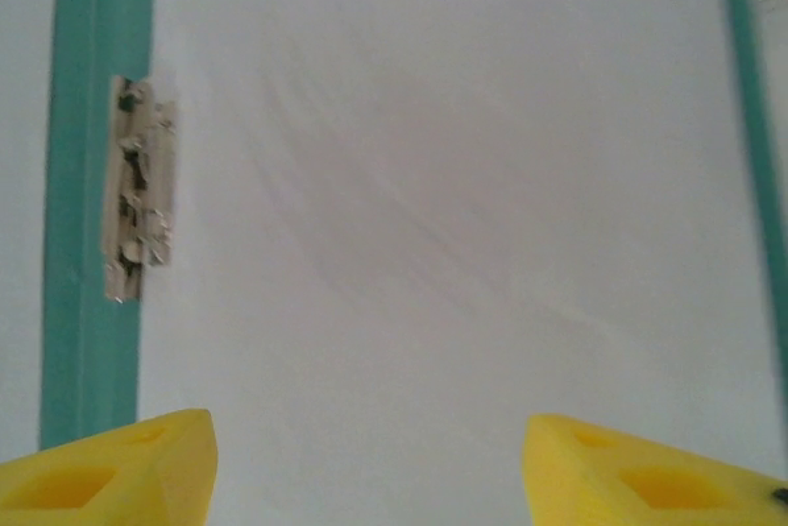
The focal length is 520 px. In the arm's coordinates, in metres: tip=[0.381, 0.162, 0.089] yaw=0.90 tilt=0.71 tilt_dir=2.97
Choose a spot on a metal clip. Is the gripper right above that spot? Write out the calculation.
Metal clip: at (142, 133)
Going straight down, the gripper lands at: (461, 394)
Error right in the picture ≈ -0.135 m
Error up in the picture ≈ 0.104 m
Picture right, in the arm's axes = (cos(yaw), sin(yaw)) = (cos(0.90), sin(0.90)) = (0.622, 0.783)
Picture up, in the arm's axes = (-sin(yaw), cos(yaw)) = (-0.783, 0.622)
Move = error right · picture right + error up · picture up = -0.135 · (0.622, 0.783) + 0.104 · (-0.783, 0.622) = (-0.165, -0.041) m
Goal = tip + move = (0.381, 0.162) + (-0.165, -0.041) = (0.216, 0.121) m
Distance to move = √((-0.165)² + (-0.041)²) = 0.170 m
Lined up (within 0.02 m)? 0.170 ≥ 0.02, so no
